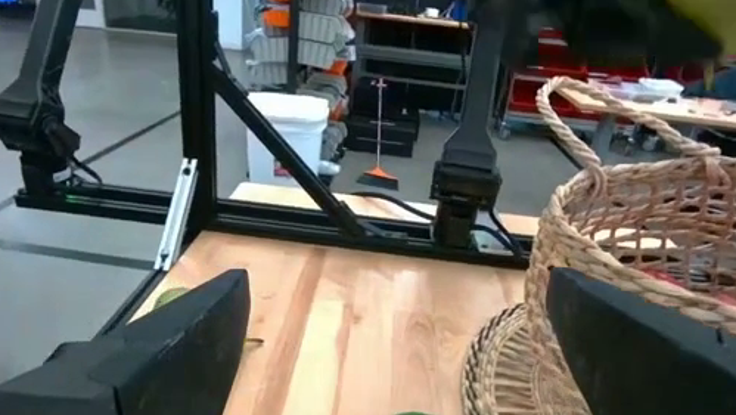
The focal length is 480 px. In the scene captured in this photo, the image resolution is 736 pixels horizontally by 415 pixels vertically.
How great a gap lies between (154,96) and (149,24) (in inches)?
57.01

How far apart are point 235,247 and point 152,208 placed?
145 millimetres

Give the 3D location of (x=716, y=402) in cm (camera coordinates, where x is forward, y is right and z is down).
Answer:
(6.5, 4.6, 2.6)

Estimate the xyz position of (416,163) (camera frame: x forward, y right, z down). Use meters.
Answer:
(3.464, 0.348, -0.321)

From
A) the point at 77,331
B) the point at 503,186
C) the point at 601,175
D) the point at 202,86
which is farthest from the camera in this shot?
the point at 503,186

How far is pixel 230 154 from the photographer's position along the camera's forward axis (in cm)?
305.8

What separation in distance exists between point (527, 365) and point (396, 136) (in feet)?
10.334

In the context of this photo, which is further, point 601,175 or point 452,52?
point 452,52

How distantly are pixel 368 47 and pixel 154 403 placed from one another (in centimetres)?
377.3

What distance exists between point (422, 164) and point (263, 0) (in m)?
1.583

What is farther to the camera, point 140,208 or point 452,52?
point 452,52

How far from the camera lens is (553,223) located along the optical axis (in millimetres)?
377

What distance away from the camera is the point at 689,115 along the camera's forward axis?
2.198 metres

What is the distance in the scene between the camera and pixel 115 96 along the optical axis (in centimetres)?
420.7

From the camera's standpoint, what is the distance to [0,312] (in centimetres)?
162.1

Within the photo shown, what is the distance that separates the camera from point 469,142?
62.5 cm

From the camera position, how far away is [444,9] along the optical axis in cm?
383.9

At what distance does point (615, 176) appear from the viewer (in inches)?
17.80

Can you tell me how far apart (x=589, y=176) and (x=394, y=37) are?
11.761 ft

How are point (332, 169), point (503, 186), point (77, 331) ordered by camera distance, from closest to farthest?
point (77, 331), point (332, 169), point (503, 186)

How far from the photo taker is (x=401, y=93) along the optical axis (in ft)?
12.321

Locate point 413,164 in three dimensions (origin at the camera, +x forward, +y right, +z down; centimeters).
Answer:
(342.2, 32.3, -30.7)

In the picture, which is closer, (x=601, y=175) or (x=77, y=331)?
(x=601, y=175)
